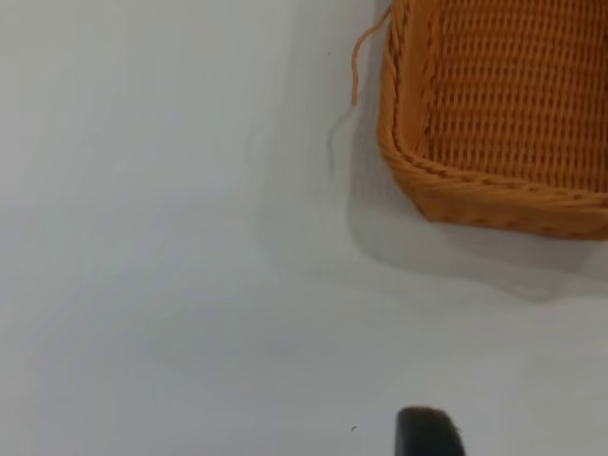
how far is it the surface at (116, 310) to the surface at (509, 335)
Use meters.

Estimated: 0.245 m.

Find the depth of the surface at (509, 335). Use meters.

It's roughly 0.511 m from the lens.

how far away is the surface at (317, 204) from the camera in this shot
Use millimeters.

Its depth is about 556 mm.

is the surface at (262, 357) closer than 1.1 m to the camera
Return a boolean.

true

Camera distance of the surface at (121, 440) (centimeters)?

Looks like 47.0 cm.

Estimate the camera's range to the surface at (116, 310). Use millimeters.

Estimated at 512 mm.

